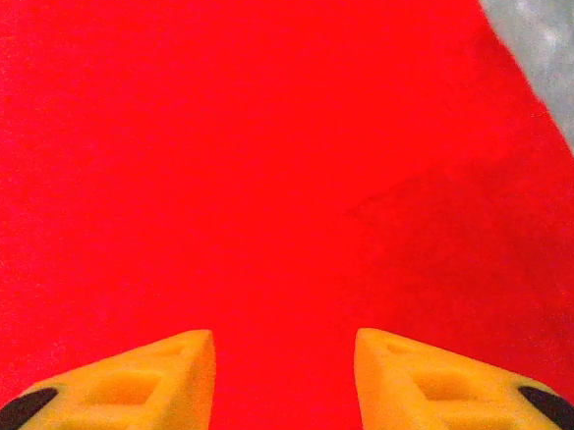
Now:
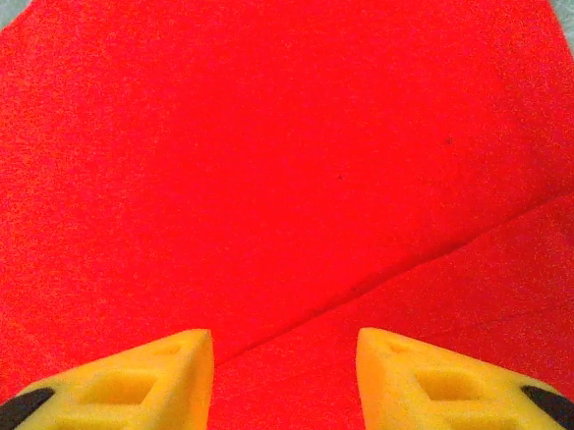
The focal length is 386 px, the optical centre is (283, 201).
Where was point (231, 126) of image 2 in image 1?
[91, 13]
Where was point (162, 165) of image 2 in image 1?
[22, 67]
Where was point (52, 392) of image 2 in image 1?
on the gripper
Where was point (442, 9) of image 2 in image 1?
out of view
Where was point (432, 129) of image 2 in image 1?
out of view
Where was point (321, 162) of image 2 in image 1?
[187, 47]
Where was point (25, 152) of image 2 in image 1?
out of view
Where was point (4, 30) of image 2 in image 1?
out of view
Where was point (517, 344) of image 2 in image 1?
[384, 228]
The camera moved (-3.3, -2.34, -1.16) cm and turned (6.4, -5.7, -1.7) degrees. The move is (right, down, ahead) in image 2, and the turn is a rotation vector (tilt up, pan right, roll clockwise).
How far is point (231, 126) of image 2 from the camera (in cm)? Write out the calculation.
In image 1: (91, 13)
Lens distortion: small
Corrected for the turn = (91, 13) rotated by (-6.4, 5.7, 1.7) degrees = (149, 66)
Parallax in x = 149 − 231 = -82 px
Pixels from centre = 149 − 283 = -134 px
Depth = (focal length × move right − pixels from centre × move ahead) / parallax = (386 × (-3.3) − (-134) × (-1.16)) / (-82) = (-1273.8 − 155.44) / (-82) = -1429.24 / (-82) = 17.4 cm
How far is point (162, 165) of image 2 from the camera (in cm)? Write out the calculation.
In image 1: (22, 67)
Lens distortion: small
Corrected for the turn = (22, 67) rotated by (-6.4, 5.7, 1.7) degrees = (85, 113)
Parallax in x = 85 − 162 = -77 px
Pixels from centre = 85 − 283 = -198 px
Depth = (focal length × move right − pixels from centre × move ahead) / parallax = (386 × (-3.3) − (-198) × (-1.16)) / (-77) = (-1273.8 − 229.68) / (-77) = -1503.48 / (-77) = 19.5 cm
